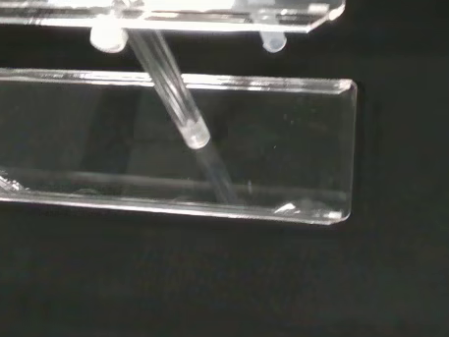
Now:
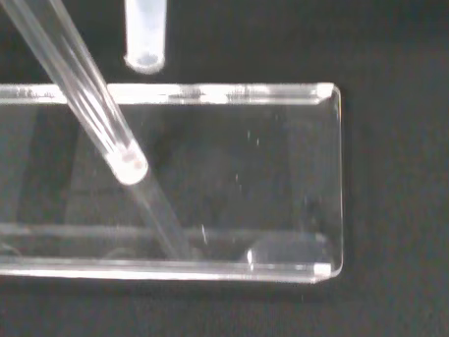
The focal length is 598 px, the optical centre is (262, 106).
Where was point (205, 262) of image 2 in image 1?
[250, 207]
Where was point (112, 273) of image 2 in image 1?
[183, 211]
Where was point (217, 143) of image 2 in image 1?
[261, 121]
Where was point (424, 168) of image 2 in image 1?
[417, 146]
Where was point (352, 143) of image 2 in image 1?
[363, 125]
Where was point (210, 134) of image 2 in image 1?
[256, 114]
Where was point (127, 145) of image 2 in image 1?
[195, 121]
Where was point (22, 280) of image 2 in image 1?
[119, 213]
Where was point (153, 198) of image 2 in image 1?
[213, 160]
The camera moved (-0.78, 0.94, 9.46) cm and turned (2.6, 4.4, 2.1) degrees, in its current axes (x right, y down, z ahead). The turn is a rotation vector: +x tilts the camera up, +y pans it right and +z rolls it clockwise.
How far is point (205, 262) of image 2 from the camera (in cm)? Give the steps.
In image 1: (250, 207)
Lens distortion: small
With the camera's turn undone = (250, 207) rotated by (-2.6, -4.4, -2.1) degrees = (208, 237)
Disparity in y = 237 - 262 = -25 px
Pixels from centre = 237 - 106 = 131 px
Depth = (focal length · move down - pixels from centre · move ahead) / disparity = (598 · 0.94 - 131 · 9.46) / (-25) = (562.12 - 1239.26) / (-25) = -677.14 / (-25) = 27.1 cm
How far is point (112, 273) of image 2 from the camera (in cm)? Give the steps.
In image 1: (183, 211)
Lens distortion: small
With the camera's turn undone = (183, 211) rotated by (-2.6, -4.4, -2.1) degrees = (139, 245)
Disparity in y = 245 - 273 = -28 px
Pixels from centre = 245 - 106 = 139 px
Depth = (focal length · move down - pixels from centre · move ahead) / disparity = (598 · 0.94 - 139 · 9.46) / (-28) = (562.12 - 1314.94) / (-28) = -752.82 / (-28) = 26.9 cm
